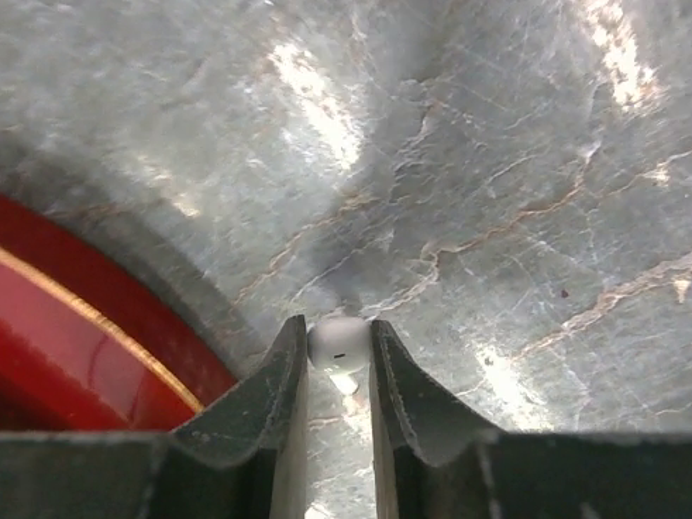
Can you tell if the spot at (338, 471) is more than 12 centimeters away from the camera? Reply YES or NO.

YES

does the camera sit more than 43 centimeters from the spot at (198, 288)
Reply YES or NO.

NO

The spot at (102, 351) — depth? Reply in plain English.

The image puts the spot at (102, 351) at a depth of 19.6 centimeters.

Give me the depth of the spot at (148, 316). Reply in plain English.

In camera coordinates, the spot at (148, 316) has a depth of 16.6 centimeters.

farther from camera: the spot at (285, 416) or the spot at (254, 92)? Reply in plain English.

Comparing the spot at (285, 416) with the spot at (254, 92), the object at greater depth is the spot at (254, 92).

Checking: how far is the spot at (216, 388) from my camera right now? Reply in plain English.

From the viewpoint of this photo, the spot at (216, 388) is 17.6 centimeters away.

